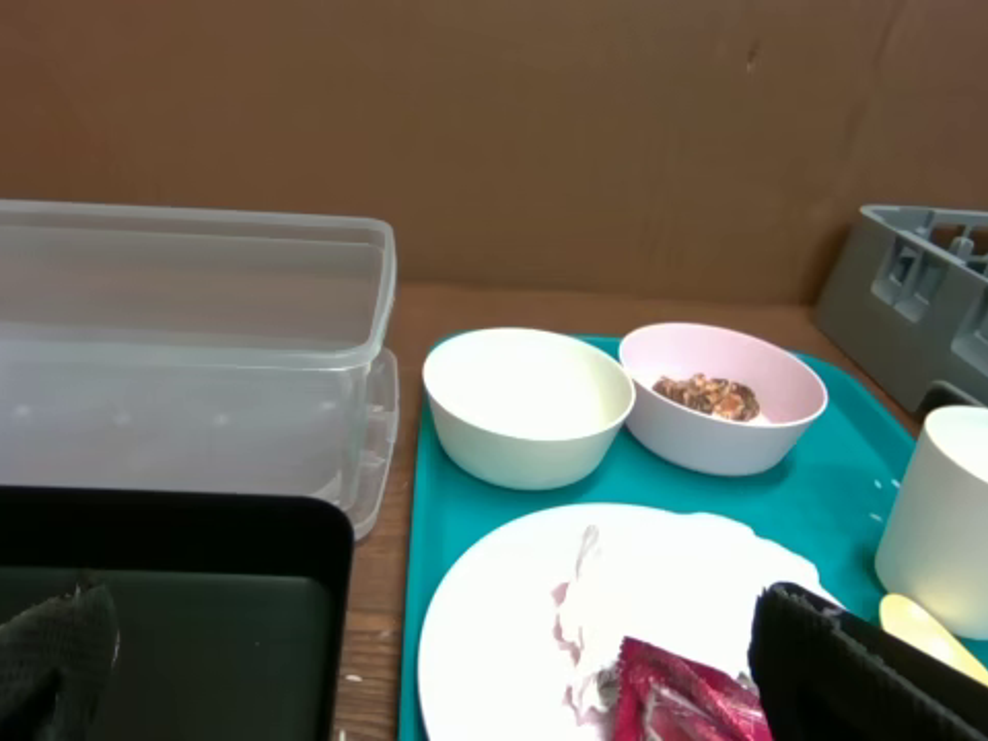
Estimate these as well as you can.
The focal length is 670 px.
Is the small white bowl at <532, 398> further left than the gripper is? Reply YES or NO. NO
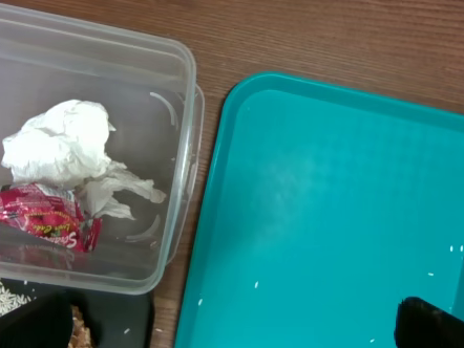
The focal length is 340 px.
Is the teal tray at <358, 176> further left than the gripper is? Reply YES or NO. NO
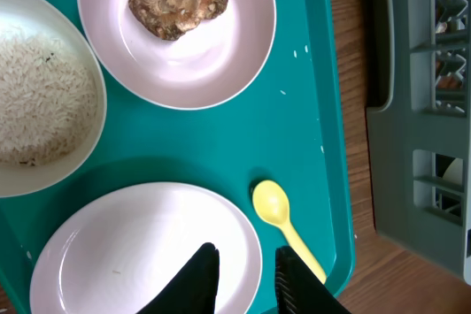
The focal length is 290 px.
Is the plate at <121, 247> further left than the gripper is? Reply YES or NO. YES
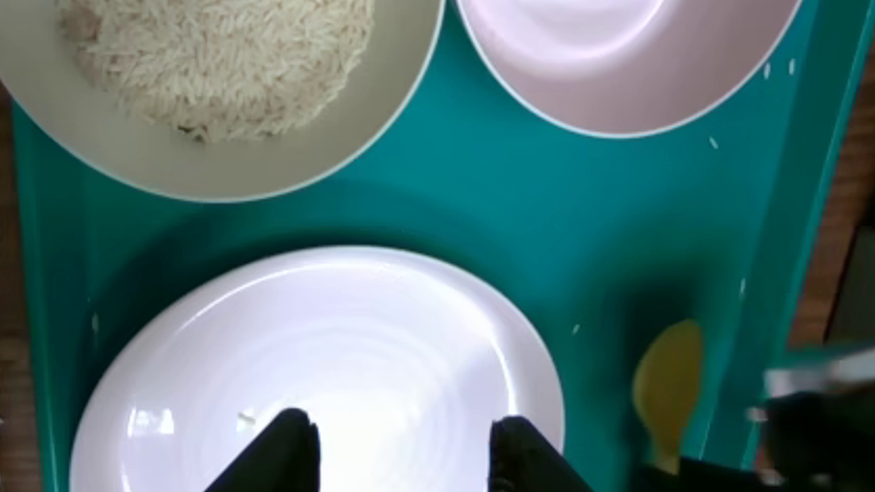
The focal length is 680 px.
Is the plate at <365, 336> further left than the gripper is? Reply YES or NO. YES
